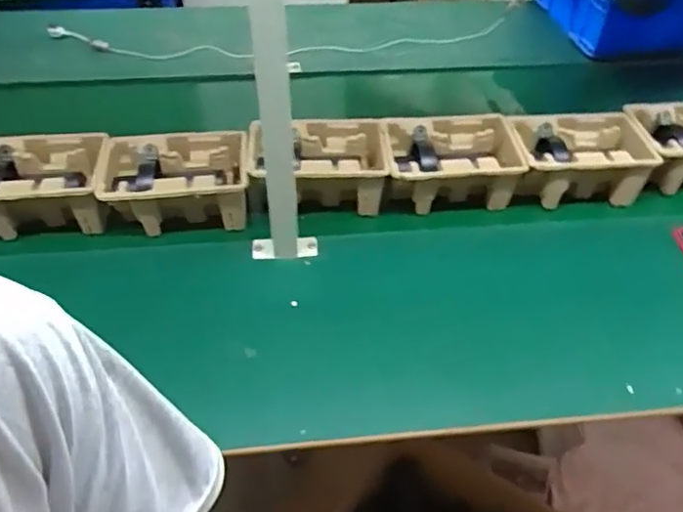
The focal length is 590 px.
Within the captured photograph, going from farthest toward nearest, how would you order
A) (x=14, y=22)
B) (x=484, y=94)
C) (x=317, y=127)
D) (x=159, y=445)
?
(x=484, y=94), (x=14, y=22), (x=317, y=127), (x=159, y=445)

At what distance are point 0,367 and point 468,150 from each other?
88.1 cm

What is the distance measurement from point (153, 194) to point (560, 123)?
68.3 cm

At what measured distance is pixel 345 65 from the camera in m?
1.343

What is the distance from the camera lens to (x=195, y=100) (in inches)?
48.54

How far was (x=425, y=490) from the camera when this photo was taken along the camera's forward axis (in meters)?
1.177

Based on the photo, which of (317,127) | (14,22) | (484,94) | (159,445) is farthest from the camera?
(484,94)

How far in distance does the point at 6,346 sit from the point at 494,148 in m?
0.898

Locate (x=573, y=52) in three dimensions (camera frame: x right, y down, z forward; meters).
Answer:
(0.543, -0.478, 1.354)

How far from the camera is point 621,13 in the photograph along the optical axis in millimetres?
1209

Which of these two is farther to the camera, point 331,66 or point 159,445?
point 331,66

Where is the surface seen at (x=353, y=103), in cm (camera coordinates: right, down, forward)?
(2.8, -36.3, 138.5)

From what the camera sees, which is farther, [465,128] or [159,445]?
[465,128]

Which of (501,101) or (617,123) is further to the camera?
(501,101)

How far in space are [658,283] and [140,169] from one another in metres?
0.832

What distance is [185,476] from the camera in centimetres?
40.6

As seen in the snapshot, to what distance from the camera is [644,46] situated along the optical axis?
1310mm

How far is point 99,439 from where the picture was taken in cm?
29.4

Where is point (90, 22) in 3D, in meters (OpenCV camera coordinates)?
(-0.544, -0.506, 1.266)

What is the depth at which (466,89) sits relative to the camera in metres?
1.409

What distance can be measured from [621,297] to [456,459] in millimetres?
454

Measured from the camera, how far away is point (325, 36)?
1487mm

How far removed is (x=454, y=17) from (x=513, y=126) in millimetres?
573
